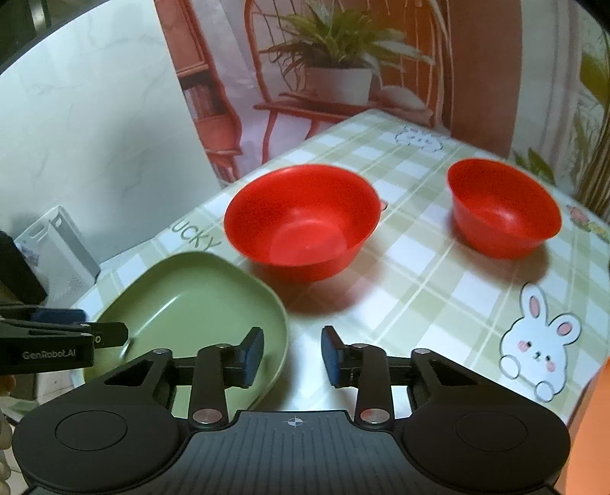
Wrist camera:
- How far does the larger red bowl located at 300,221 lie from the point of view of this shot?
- about 26.0cm
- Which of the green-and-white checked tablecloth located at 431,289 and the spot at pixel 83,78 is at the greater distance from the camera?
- the spot at pixel 83,78
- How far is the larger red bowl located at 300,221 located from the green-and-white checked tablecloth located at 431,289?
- about 12.8cm
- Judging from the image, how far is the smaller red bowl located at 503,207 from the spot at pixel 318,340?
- about 22.9cm
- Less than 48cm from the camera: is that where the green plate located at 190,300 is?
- yes
